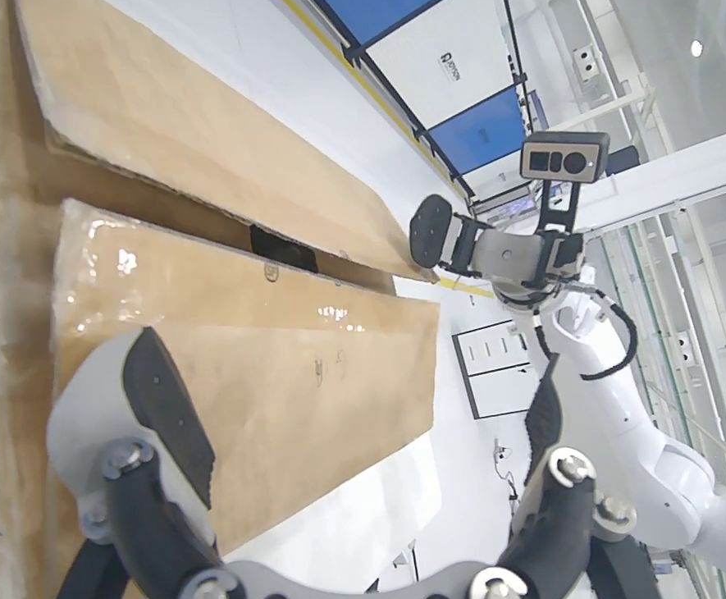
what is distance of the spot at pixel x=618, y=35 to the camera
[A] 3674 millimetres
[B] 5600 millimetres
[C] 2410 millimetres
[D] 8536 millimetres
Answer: [B] 5600 millimetres
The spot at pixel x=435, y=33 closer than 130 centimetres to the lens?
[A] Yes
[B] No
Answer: [B] No
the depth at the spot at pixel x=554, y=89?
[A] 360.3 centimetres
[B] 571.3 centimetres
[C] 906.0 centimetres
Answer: [B] 571.3 centimetres
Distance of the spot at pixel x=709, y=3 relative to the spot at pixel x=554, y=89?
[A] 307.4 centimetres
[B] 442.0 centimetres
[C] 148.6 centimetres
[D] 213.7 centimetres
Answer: [D] 213.7 centimetres
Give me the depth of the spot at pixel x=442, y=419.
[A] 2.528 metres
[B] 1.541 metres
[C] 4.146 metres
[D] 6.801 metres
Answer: [A] 2.528 metres
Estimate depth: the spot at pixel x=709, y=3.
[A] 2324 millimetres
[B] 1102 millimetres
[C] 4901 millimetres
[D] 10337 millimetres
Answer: [C] 4901 millimetres
